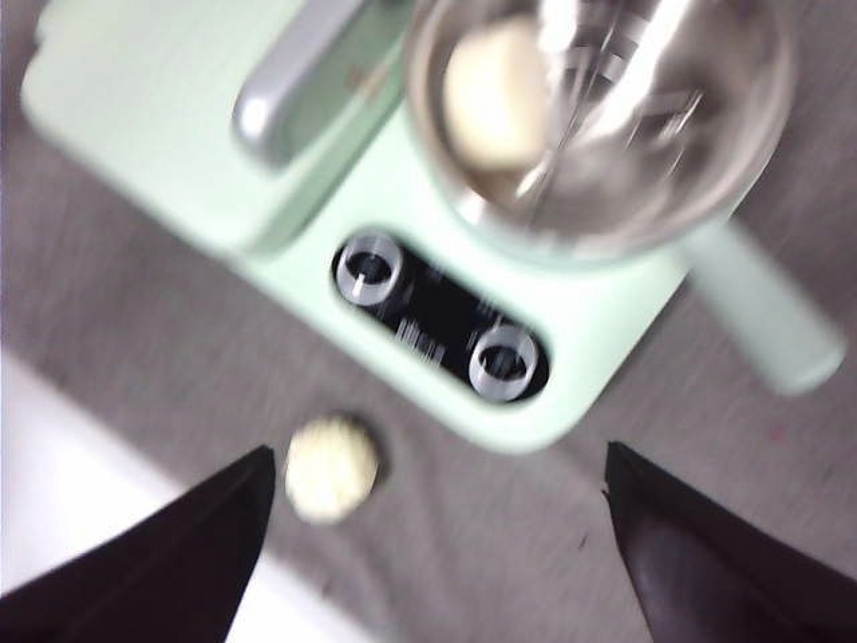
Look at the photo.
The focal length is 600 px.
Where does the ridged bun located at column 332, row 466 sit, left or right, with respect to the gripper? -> left
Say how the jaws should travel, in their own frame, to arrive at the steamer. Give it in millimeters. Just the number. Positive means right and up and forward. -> [75, 24, 166]
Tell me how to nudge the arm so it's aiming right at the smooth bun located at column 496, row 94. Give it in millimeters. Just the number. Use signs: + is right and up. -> [24, 68]
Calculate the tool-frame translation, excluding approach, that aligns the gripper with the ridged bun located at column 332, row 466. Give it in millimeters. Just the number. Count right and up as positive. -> [-62, -135]
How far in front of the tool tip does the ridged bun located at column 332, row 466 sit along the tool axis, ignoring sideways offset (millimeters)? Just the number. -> 192
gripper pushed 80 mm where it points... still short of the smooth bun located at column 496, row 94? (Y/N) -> Y
